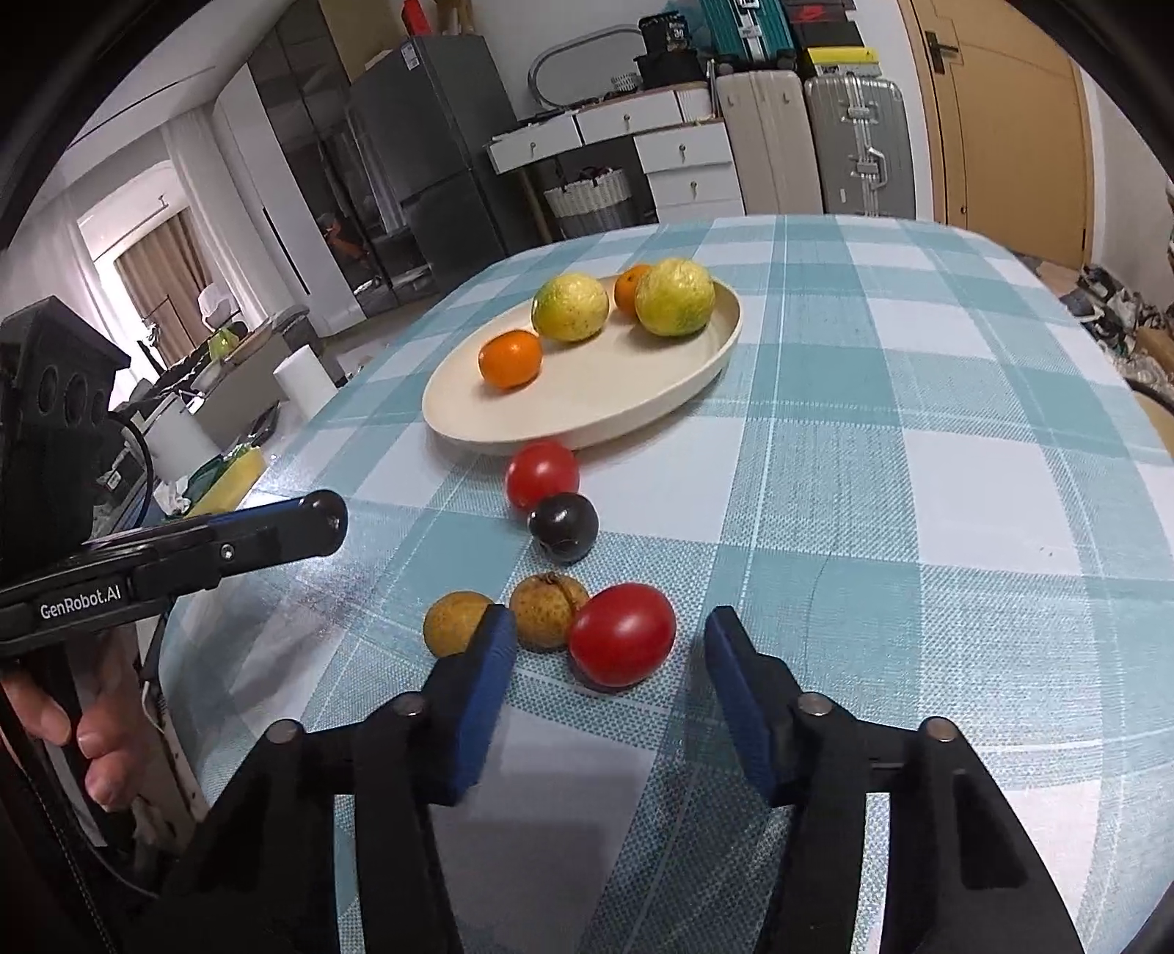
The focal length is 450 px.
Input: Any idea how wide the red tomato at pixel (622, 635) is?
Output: 3.3 cm
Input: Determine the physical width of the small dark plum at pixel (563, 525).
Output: 2.4 cm
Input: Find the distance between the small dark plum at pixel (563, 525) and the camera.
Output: 15.5 cm
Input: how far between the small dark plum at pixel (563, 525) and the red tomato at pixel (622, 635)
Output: 5.1 cm
